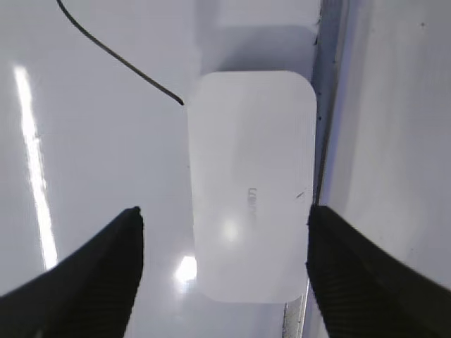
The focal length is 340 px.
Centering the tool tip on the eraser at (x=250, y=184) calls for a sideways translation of 1.5 cm right.
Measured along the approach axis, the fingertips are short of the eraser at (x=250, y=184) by 5.6 cm.
